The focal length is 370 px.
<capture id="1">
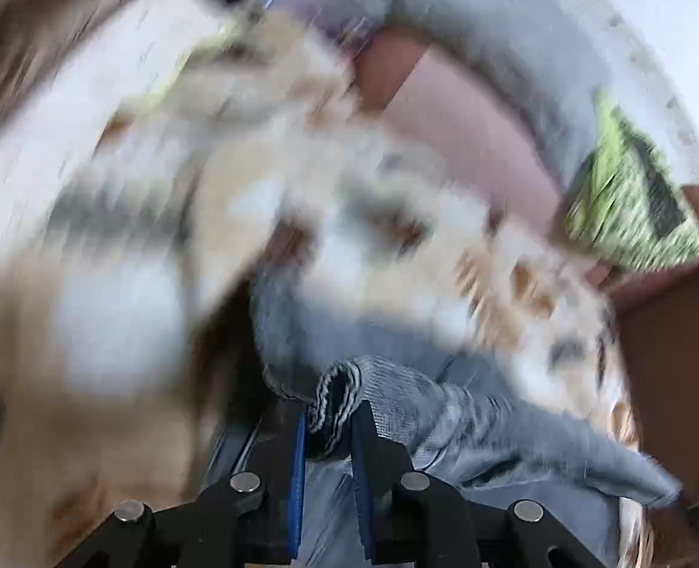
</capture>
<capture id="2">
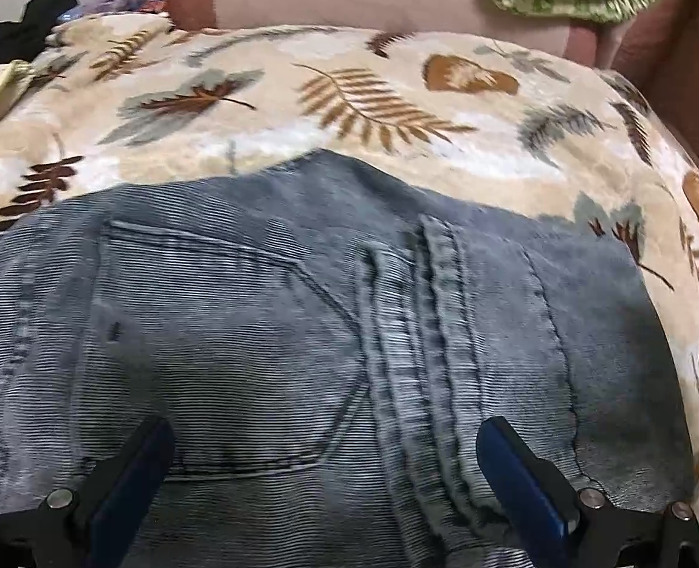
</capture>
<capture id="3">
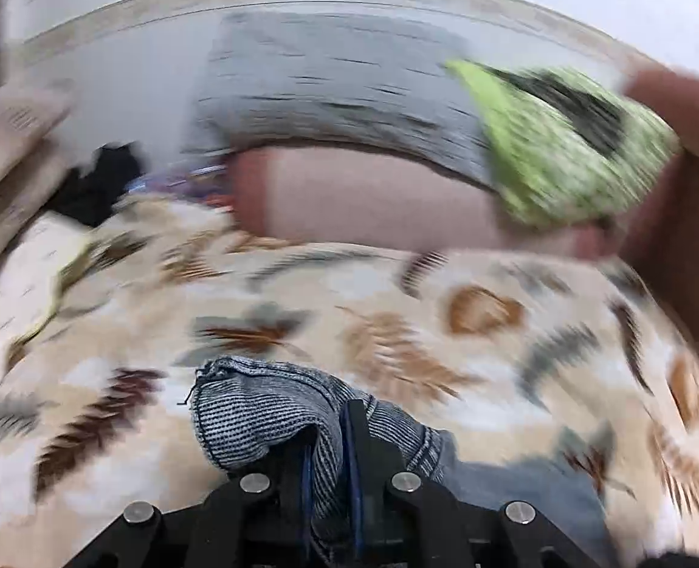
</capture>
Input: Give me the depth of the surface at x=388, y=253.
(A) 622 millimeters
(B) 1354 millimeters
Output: (A)
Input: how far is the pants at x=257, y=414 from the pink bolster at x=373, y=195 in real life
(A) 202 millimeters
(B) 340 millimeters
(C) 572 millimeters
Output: (C)
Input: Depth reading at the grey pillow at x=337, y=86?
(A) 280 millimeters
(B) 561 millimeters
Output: (B)
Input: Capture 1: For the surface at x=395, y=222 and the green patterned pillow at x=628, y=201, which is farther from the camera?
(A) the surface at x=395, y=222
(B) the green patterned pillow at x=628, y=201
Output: (B)
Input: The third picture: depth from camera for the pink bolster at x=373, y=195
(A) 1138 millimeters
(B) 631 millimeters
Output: (B)
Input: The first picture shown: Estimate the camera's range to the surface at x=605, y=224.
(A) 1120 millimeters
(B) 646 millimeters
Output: (B)
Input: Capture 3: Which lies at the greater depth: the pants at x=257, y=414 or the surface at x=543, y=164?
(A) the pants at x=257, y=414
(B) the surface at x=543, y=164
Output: (B)
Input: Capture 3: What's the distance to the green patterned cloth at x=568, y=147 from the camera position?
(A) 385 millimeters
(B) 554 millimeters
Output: (B)
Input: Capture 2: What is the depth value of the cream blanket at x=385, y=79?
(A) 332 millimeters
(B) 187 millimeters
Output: (A)
